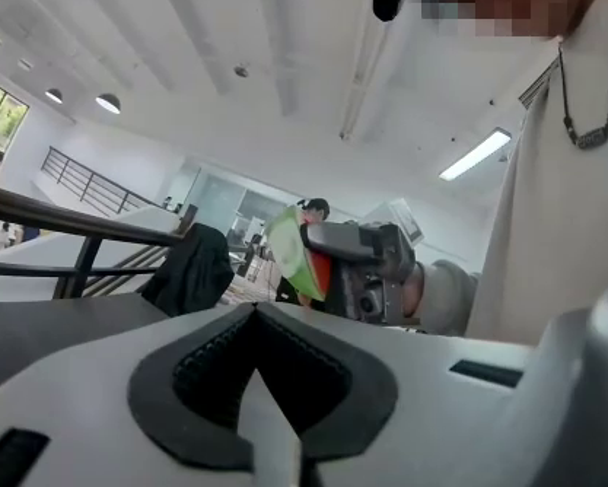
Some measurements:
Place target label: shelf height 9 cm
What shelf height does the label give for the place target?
The label gives a shelf height of 9 cm.
what depth is point (423, 123) at
271 cm
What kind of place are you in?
You are indoors in a bright, white-walled room with a high ceiling and a staircase railing.
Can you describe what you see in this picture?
A dark gripper holds a green and red slice-shaped object above a pale surface, with a person in a dark cap, a railing and a white ceiling in the background.
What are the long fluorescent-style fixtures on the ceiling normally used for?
Lighting the room
Point (308, 70) and the held slice near (299, 258): distance?
340 cm
Point (277, 137) vs the held slice near (299, 258), which is nearer the lens?
The held slice near (299, 258)
